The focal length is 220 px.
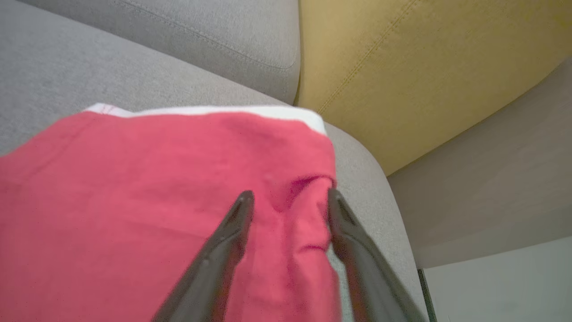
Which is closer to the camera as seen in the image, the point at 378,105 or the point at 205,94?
the point at 205,94

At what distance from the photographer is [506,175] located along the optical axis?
0.366m

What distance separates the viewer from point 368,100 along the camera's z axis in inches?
14.54

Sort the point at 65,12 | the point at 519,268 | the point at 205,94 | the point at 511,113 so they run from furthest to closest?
the point at 519,268
the point at 511,113
the point at 65,12
the point at 205,94

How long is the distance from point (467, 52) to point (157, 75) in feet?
1.270

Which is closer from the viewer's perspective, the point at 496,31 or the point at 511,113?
the point at 496,31

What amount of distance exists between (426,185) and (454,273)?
0.292 meters

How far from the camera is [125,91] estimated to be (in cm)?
17.7

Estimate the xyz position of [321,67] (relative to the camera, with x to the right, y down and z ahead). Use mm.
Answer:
(64, -204, 400)

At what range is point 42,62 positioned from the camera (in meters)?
0.153

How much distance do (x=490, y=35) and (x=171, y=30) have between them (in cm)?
43.4

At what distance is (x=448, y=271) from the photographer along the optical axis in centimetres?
59.8

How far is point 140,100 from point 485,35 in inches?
16.15

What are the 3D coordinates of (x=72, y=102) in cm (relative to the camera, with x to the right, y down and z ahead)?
(-15.2, -5.5, 15.0)

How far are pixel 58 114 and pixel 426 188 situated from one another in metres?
0.585

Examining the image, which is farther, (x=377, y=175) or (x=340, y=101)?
(x=340, y=101)

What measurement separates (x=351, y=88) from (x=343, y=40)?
0.077 m

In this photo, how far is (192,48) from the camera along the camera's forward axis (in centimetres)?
32.7

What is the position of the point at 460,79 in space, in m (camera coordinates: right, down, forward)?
(0.263, -0.151, 0.325)

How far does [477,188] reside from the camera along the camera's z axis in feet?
1.328

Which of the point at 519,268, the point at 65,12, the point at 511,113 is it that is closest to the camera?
the point at 65,12

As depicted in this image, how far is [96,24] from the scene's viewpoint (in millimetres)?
284

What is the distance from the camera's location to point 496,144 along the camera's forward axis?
0.386 m
